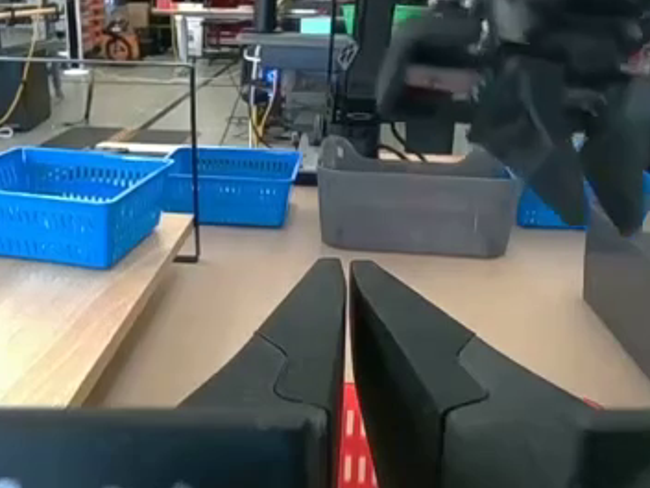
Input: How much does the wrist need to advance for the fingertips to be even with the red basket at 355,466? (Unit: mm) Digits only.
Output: 143
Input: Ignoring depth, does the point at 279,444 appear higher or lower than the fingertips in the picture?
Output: lower
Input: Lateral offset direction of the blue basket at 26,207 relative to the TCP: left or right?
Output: left
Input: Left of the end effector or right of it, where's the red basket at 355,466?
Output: right
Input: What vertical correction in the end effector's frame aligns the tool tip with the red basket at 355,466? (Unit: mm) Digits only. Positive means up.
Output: -190
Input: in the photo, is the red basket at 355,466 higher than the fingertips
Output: no
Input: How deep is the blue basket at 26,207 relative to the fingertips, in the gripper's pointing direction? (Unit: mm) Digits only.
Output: 337
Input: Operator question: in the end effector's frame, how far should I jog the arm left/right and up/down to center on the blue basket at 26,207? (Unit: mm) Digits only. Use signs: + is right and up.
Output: [-221, -126]
